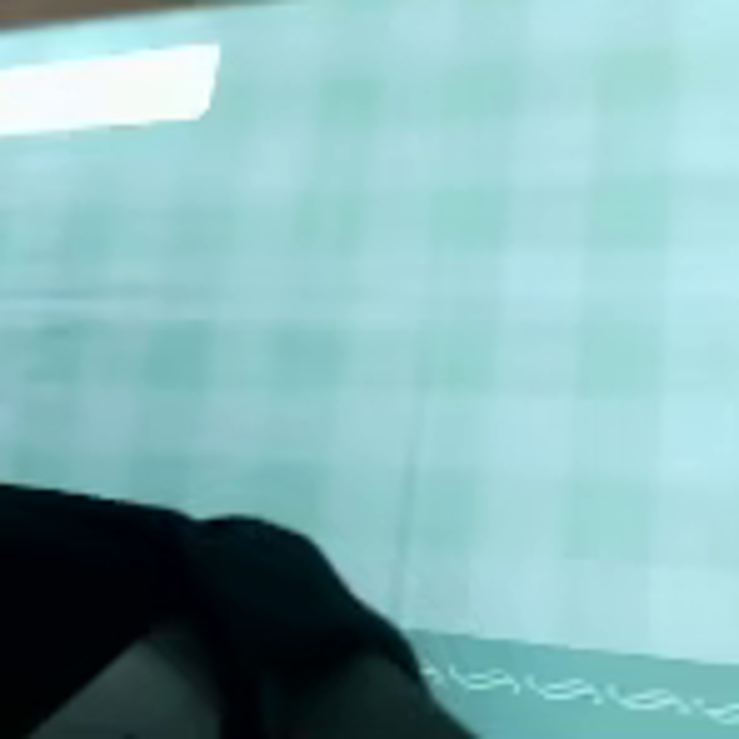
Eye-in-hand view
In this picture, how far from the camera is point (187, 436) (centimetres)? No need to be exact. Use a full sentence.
The distance between the lens and point (187, 436) is 61 centimetres.
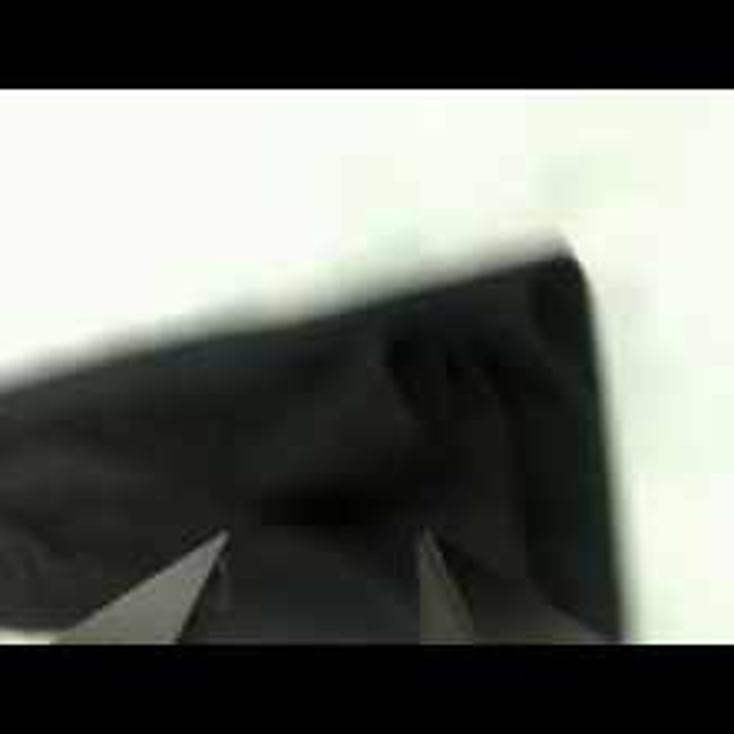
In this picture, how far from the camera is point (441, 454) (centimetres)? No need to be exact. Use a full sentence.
The distance between the lens and point (441, 454) is 24 centimetres.
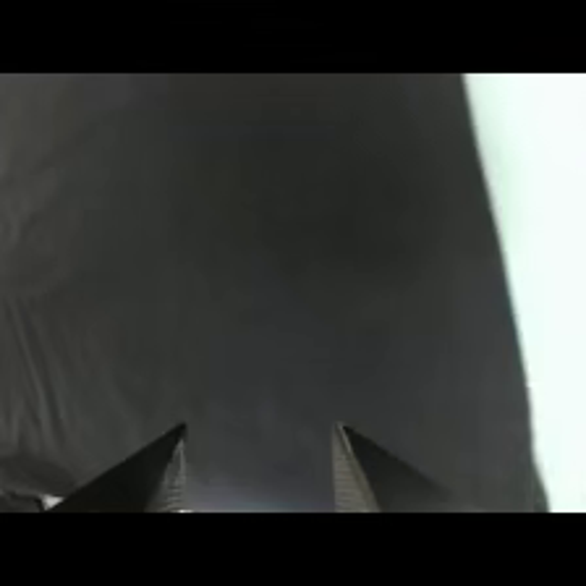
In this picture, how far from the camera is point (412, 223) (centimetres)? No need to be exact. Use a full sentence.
The distance between the lens and point (412, 223) is 24 centimetres.
